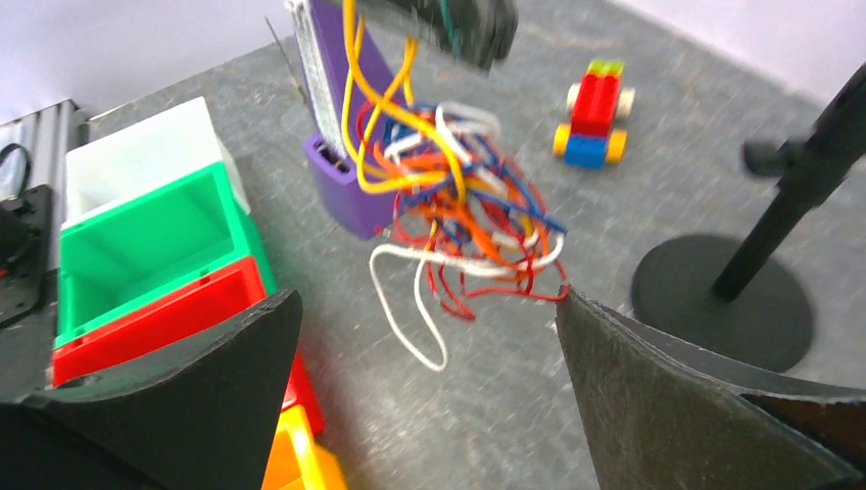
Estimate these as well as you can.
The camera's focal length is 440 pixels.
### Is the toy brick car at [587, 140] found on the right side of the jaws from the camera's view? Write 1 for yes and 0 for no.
1

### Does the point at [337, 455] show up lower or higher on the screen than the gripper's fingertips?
The point at [337, 455] is lower in the 2D image.

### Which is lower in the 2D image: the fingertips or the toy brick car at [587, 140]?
In the 2D image, the fingertips appear lower than the toy brick car at [587, 140].

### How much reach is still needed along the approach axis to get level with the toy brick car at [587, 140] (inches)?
Around 8.8 inches to go.

